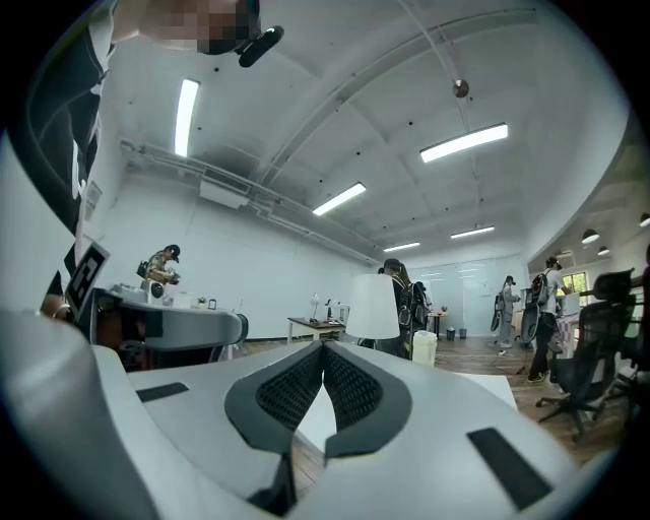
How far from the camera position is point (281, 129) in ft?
6.112

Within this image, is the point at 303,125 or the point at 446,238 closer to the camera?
the point at 303,125

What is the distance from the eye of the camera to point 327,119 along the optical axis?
1.665m

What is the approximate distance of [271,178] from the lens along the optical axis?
2887 millimetres

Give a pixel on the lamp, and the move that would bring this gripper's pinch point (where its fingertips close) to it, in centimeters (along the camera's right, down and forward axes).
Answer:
[373, 306], offset (13.0, 6.3, 27.3)

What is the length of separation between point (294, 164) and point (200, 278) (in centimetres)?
290.2

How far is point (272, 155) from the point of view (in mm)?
2344

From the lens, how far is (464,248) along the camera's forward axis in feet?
12.933

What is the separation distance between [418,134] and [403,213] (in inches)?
101.18

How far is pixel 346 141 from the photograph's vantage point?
220.2cm

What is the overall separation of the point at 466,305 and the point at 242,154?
679.4 cm

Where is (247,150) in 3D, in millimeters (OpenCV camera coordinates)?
(-1399, -1976, 2217)

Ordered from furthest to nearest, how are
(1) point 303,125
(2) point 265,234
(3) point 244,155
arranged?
(2) point 265,234 → (3) point 244,155 → (1) point 303,125

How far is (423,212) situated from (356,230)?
2.231m

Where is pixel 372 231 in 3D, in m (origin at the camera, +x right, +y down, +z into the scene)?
(1.683, -1.096, 5.363)

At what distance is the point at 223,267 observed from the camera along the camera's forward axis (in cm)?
283.0

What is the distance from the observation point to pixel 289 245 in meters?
3.933

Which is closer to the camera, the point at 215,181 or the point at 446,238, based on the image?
the point at 215,181
